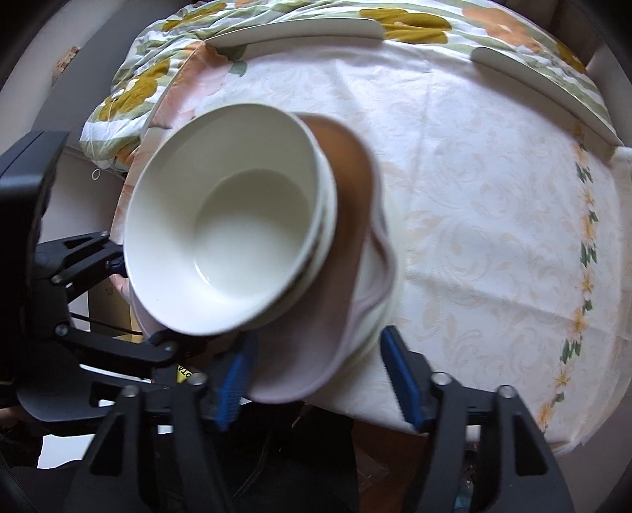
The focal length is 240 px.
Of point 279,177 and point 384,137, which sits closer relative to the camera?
point 279,177

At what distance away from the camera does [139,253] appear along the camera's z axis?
108 mm

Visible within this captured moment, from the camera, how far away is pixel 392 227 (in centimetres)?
18.2

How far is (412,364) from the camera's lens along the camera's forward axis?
8.9 cm

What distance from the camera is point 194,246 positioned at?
0.466 ft

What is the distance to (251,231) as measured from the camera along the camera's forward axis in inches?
5.46

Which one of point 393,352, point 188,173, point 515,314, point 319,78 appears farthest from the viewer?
point 319,78

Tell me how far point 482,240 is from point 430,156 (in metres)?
0.09

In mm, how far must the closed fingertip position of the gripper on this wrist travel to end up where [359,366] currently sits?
75

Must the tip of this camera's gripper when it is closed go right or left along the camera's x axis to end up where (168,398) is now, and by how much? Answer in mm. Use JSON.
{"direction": "left", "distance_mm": 52}

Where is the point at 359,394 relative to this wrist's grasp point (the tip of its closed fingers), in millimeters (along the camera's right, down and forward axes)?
(36, 67, 50)

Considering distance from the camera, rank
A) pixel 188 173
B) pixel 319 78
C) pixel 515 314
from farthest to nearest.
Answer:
pixel 319 78 → pixel 515 314 → pixel 188 173

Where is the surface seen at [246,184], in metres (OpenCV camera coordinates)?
(-0.043, -0.053, 0.142)

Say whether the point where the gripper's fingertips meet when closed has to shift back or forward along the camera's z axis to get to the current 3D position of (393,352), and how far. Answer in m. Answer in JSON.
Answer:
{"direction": "back", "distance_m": 0.030}

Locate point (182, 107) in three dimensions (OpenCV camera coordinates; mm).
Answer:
(-194, -238, 257)

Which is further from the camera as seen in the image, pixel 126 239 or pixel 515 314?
pixel 515 314

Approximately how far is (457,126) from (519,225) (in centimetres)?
10.9

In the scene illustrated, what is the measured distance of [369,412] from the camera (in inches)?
6.92

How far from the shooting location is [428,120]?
0.588 ft

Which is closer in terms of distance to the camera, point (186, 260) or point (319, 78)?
point (186, 260)

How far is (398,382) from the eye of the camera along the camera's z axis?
9.0 cm

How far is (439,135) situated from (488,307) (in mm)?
159

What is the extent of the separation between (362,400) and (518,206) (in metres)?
0.22

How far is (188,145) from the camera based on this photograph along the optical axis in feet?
0.39

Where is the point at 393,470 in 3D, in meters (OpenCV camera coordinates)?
(0.263, 0.674, 0.571)

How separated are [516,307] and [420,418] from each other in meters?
0.16

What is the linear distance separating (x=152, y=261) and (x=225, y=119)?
0.09m
